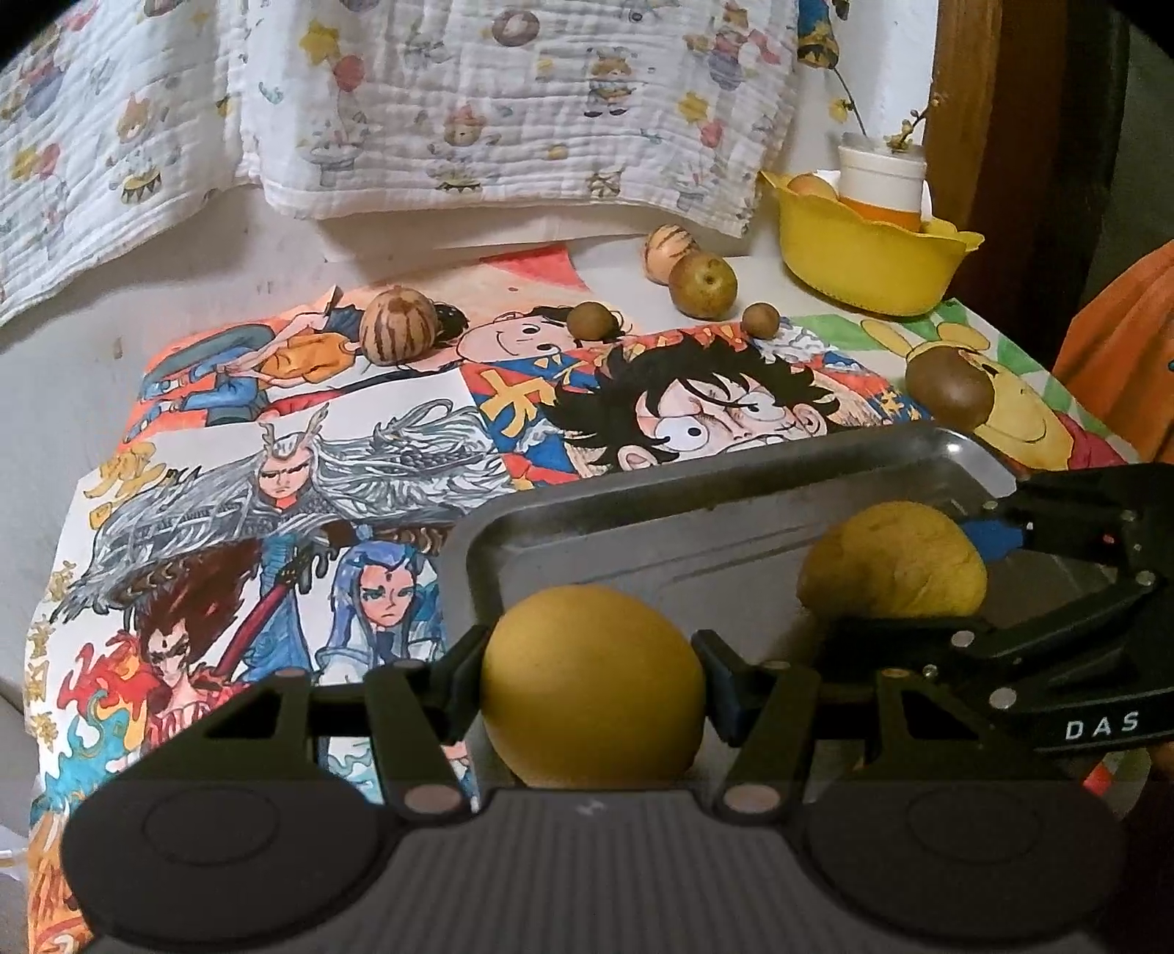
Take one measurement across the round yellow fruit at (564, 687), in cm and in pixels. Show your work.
True size ≈ 5.2 cm
Edge pixels: (480, 687), (705, 687)
Size in pixels = 705 − 480 = 225 px
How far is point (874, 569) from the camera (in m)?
0.154
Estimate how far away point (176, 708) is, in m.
0.145
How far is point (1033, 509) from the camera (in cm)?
15.6
